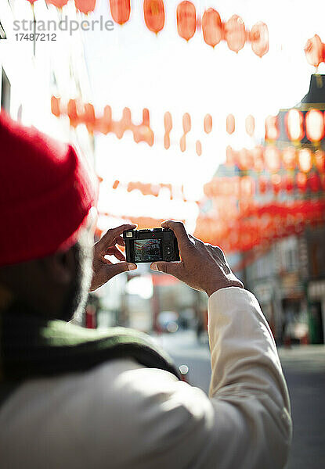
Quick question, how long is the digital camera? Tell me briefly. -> Approximately 11 cm.
